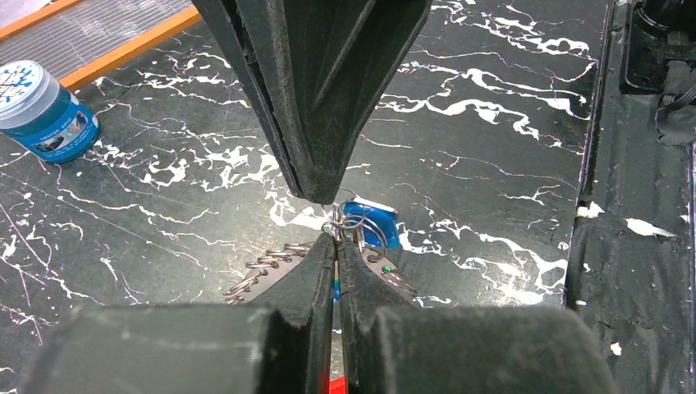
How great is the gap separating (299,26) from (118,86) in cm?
38.5

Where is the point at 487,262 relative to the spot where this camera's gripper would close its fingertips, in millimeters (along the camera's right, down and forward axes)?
(103, 25, 95)

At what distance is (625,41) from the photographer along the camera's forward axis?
329mm

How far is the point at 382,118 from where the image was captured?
0.320 m

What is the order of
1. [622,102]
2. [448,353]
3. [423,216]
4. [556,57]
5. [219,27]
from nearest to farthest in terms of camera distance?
1. [448,353]
2. [219,27]
3. [423,216]
4. [622,102]
5. [556,57]

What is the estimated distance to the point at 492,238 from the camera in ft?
0.828

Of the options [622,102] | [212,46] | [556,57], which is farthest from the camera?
[212,46]

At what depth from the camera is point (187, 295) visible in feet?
0.847

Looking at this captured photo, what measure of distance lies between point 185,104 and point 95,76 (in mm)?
108

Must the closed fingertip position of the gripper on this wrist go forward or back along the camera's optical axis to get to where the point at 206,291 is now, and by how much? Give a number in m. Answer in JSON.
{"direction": "forward", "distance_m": 0.108}

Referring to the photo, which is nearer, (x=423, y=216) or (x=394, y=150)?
(x=423, y=216)

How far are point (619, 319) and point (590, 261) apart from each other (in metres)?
0.039

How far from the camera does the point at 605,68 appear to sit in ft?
1.046

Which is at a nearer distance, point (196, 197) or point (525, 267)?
point (525, 267)

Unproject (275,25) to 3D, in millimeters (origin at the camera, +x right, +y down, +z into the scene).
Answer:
(-16, -43, 87)

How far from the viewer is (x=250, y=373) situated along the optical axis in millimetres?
31

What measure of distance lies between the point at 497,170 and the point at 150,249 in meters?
0.283

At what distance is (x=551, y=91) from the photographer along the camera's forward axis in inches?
12.29

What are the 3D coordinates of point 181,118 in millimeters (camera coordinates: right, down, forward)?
(-159, -82, 352)

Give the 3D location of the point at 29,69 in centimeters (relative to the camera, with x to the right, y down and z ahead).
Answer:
(-27.1, -11.4, 30.5)

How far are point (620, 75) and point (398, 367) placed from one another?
39.1 centimetres

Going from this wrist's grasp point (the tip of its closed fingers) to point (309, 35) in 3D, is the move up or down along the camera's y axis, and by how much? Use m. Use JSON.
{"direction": "up", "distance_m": 0.064}

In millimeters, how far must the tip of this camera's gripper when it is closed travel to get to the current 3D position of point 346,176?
149

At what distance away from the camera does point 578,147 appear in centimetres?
28.1

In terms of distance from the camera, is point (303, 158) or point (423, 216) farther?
point (423, 216)

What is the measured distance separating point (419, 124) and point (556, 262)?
0.499 ft

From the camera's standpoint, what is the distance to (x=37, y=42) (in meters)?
0.431
